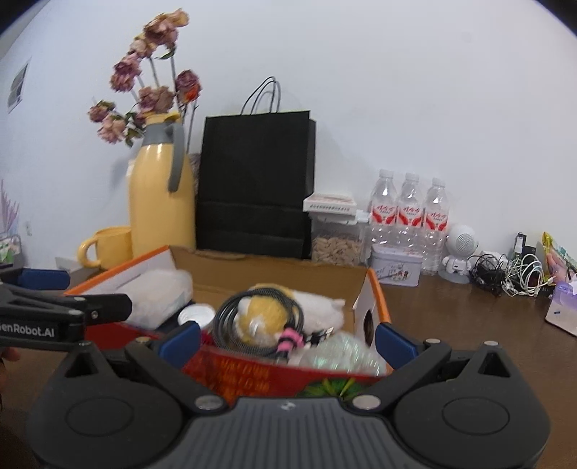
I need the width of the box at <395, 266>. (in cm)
The box at <395, 266> is roughly 7.1 cm across.

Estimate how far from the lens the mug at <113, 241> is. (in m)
The distance between the lens and the mug at <113, 241> is 0.468 m.

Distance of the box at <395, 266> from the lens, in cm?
The range from the camera to the box at <395, 266> is 49.7 cm.

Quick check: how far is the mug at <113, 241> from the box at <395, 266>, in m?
The segment joining the mug at <113, 241> and the box at <395, 266> has a length of 0.575 m.

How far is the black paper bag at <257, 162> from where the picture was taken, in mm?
The range from the camera to the black paper bag at <257, 162> is 532 mm.

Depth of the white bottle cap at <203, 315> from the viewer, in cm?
The estimated depth of the white bottle cap at <203, 315> from the camera is 28.4 cm.

